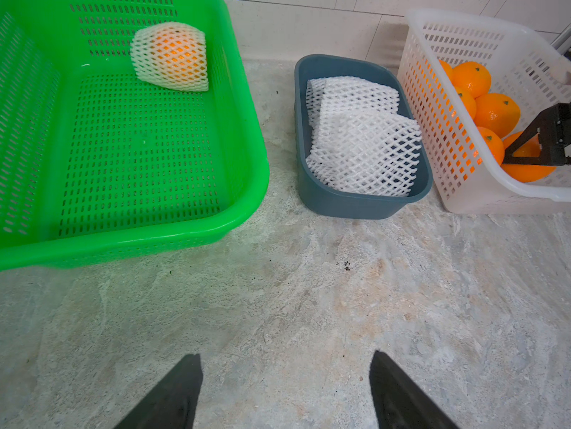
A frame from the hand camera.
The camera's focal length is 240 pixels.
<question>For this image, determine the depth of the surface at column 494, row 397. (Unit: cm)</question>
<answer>Close to 24.0 cm.</answer>
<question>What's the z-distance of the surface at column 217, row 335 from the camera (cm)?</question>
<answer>I'd estimate 23.0 cm.</answer>
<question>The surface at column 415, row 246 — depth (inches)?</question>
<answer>Its depth is about 12.1 in.</answer>
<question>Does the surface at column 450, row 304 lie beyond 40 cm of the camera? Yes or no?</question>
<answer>No.</answer>
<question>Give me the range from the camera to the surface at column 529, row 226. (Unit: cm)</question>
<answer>Approximately 35.2 cm.</answer>
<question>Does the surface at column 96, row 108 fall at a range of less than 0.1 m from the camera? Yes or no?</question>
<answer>No.</answer>
